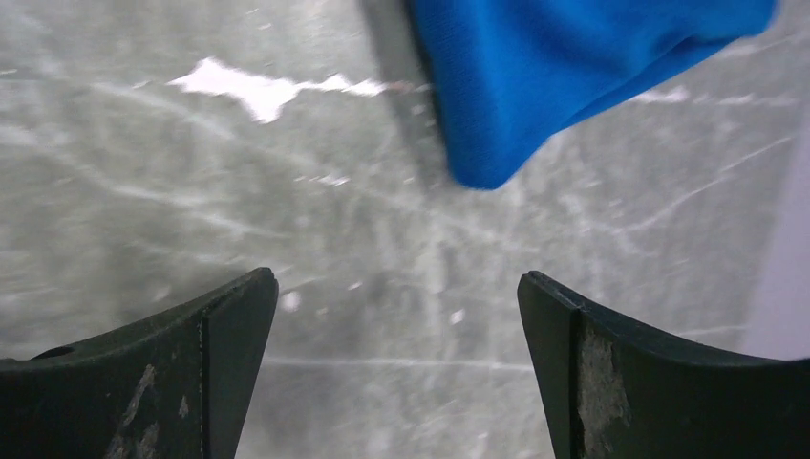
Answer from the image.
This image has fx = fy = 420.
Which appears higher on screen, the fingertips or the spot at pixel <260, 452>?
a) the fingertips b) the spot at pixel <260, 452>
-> a
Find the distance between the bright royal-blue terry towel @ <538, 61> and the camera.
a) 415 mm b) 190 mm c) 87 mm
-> b
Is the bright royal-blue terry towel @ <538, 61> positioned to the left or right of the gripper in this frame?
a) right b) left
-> a
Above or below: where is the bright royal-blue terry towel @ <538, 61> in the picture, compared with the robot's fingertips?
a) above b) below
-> a
